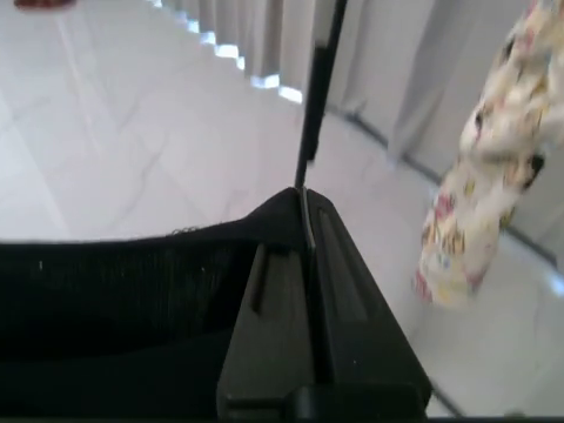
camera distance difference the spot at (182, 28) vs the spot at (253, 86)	39 cm
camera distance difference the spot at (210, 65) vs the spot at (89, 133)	47 cm
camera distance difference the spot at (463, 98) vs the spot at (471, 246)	91 cm
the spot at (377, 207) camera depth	149 cm
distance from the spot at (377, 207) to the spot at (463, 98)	49 cm
